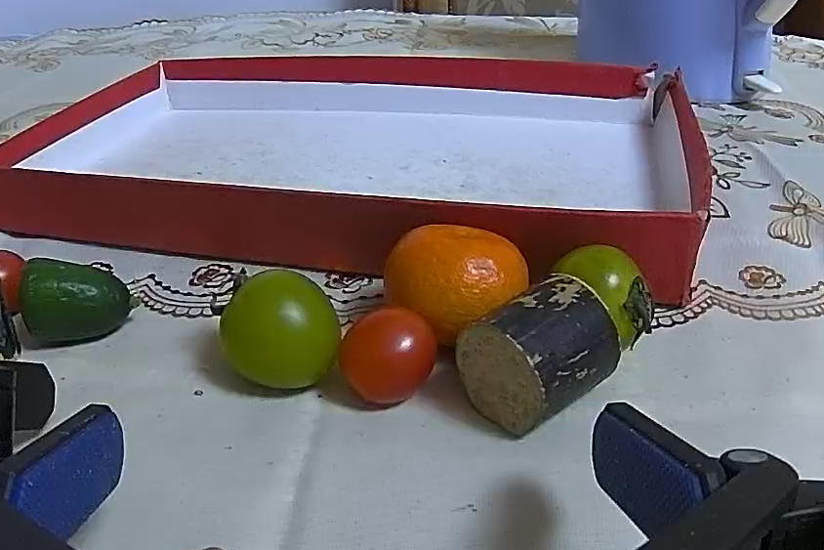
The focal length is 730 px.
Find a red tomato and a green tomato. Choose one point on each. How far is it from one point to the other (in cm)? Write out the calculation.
Red tomato: at (389, 355), depth ≈ 19.7 cm
Green tomato: at (279, 328), depth ≈ 20.1 cm
Gap across the image ≈ 3.1 cm
Depth gap = 20.1 − 19.7 = 0.4 cm
Total distance = √(gap across the image² + depth gap²) = √(3.1² + 0.4²) = 3.1 cm
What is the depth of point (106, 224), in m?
0.292
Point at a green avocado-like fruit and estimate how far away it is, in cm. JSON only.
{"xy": [74, 302], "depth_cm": 23.1}
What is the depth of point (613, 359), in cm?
19.0
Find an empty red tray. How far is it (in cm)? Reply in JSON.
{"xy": [289, 216], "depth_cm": 26.2}
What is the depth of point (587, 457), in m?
0.178
